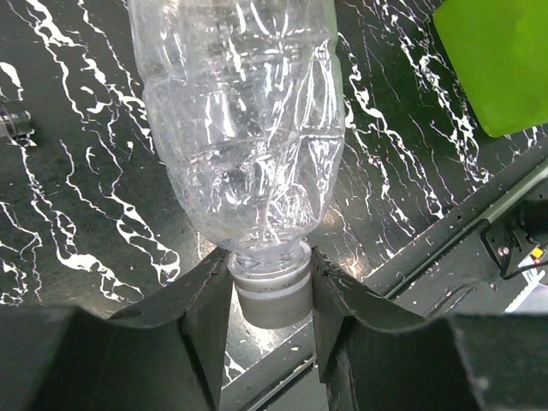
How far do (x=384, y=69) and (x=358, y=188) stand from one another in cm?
18.8

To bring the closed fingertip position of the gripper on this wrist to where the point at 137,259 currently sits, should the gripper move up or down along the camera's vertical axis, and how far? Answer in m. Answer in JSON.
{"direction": "down", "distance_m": 0.030}

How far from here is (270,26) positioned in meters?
0.083

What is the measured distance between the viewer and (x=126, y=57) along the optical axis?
1.143 ft

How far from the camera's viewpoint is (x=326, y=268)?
0.365 ft

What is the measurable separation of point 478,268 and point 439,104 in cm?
24.6

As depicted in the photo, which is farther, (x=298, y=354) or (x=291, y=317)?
(x=298, y=354)

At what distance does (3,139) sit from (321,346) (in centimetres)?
34.0

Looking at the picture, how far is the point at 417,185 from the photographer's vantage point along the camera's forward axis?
1.499 feet

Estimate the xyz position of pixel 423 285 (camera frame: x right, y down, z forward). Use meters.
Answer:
(0.192, 0.100, 0.431)

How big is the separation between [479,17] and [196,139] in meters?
0.548

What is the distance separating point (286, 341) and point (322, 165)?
30.2cm

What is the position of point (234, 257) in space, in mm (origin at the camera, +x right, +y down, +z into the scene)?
(-15, 17, 119)

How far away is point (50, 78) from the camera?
12.61 inches

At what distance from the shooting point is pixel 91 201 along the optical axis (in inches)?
12.38

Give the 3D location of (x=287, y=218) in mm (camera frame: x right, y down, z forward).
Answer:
(4, 3, 102)

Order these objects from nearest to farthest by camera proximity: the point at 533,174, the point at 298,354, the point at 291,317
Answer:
1. the point at 291,317
2. the point at 298,354
3. the point at 533,174

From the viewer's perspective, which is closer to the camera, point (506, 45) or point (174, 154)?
point (174, 154)

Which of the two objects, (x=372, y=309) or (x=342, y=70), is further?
(x=342, y=70)

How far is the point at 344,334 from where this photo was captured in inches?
2.79

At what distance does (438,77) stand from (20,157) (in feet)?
1.802

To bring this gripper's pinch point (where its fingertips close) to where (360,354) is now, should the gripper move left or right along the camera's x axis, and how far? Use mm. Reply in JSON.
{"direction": "right", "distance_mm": 17}

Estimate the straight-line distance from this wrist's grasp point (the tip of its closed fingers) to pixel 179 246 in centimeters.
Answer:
21.0

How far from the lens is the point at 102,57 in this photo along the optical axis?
341 mm

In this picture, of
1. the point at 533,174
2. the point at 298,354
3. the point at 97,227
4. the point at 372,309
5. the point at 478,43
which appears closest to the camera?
the point at 372,309

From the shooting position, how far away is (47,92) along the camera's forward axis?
0.317 meters

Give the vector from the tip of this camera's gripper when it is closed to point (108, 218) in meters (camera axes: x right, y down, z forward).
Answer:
(-0.157, -0.010, 0.168)
